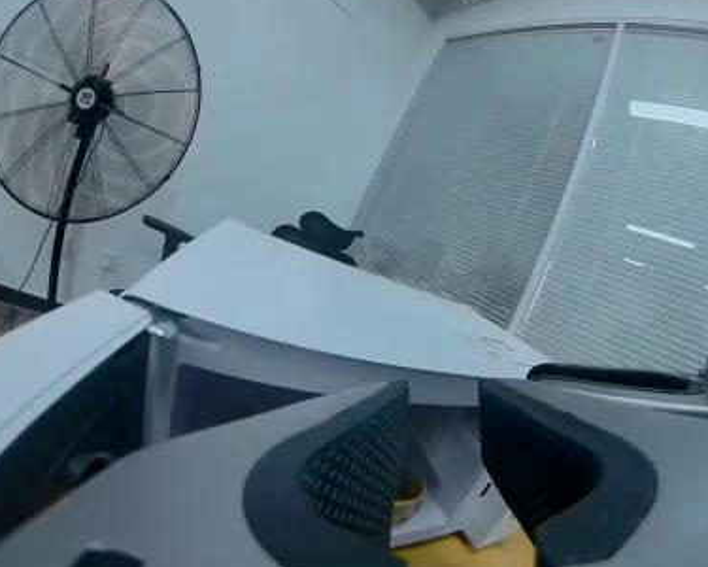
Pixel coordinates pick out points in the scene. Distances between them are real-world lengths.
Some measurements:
Length of the straight line joining the point at (323, 148) and the point at (525, 307)?
Answer:
Approx. 1.29 m
Length of the straight line joining the point at (418, 282) and the point at (287, 188)?
Answer:
Approx. 0.84 m
Length of the straight line joining the point at (378, 33) and the point at (535, 191)?
Answer:
Approx. 1.42 m
Compare the depth of the point at (219, 127) and the point at (535, 191). Which is farther?
Answer:
The point at (219, 127)
How far off is the point at (525, 307) from whoever took this picture?
Answer:
Approx. 0.82 m
